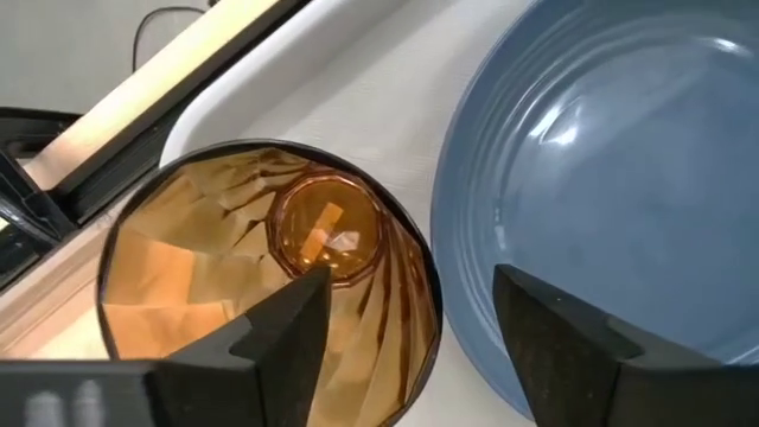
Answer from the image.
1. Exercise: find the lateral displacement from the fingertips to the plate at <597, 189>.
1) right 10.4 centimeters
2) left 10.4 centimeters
1
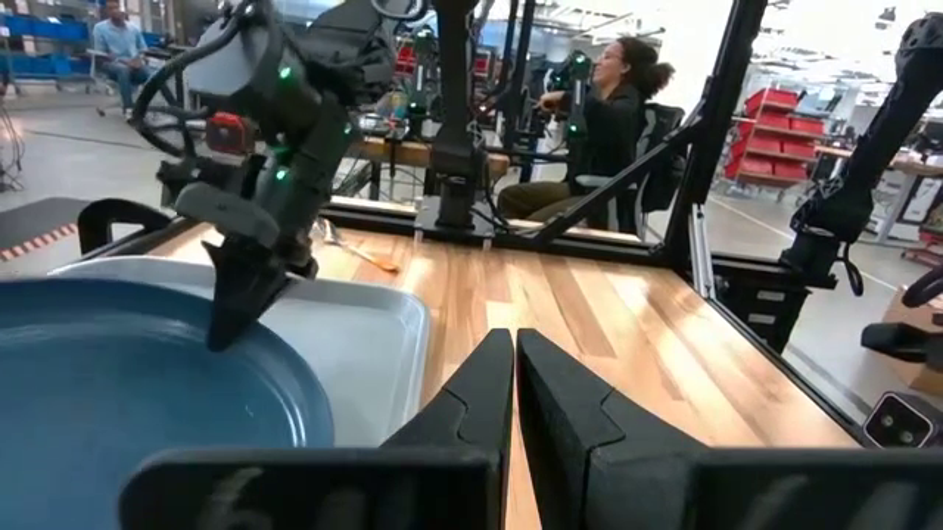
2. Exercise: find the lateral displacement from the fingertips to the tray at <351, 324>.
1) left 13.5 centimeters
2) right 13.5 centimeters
1
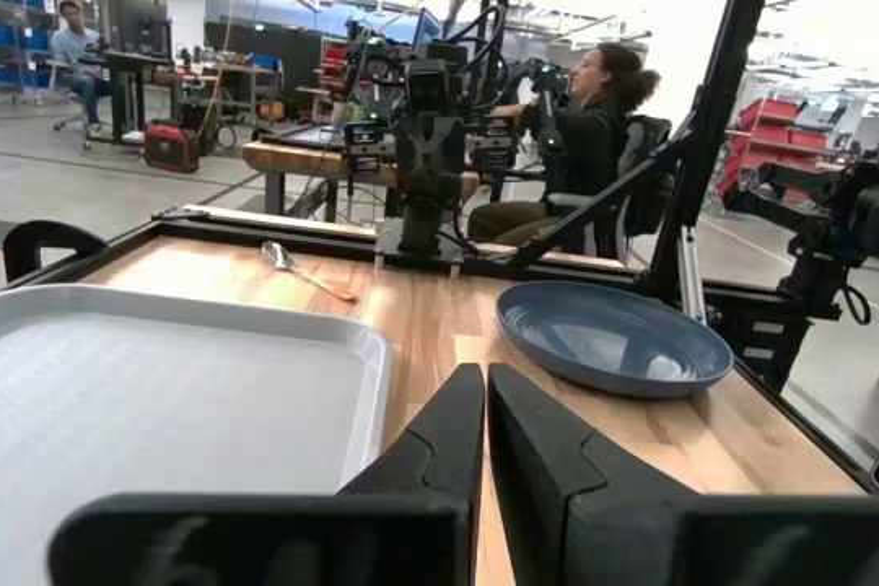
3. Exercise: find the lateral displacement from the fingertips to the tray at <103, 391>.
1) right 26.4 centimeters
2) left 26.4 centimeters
2
